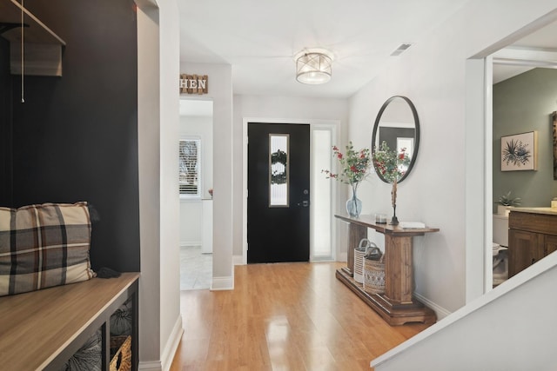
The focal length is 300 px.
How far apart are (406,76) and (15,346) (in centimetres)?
346

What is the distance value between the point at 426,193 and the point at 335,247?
2141 millimetres

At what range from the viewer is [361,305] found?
9.59ft

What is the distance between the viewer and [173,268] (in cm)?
214

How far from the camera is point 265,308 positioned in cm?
285

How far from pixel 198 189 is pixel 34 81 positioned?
414 cm

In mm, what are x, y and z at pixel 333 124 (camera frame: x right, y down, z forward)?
(860, -949, 4727)

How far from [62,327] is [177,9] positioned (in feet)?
7.10

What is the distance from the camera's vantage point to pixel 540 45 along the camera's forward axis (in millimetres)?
2584

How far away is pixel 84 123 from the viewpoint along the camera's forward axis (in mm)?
1725

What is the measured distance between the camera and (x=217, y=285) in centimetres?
338

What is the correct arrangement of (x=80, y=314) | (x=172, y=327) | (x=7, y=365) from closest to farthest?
(x=7, y=365) < (x=80, y=314) < (x=172, y=327)

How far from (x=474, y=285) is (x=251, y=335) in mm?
1733

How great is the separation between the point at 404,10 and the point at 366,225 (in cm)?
187

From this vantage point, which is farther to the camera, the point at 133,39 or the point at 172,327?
the point at 172,327

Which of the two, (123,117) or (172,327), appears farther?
(172,327)

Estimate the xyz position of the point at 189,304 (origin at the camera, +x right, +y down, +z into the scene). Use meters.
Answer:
(-0.87, 1.16, 2.95)

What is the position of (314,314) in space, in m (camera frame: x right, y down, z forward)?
(0.32, 1.15, 2.72)

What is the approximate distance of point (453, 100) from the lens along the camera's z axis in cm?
243

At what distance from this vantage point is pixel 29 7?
5.57 ft

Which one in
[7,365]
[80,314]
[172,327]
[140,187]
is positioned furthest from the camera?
[172,327]

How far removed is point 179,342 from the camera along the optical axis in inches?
86.3

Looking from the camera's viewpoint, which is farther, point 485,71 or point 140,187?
point 485,71
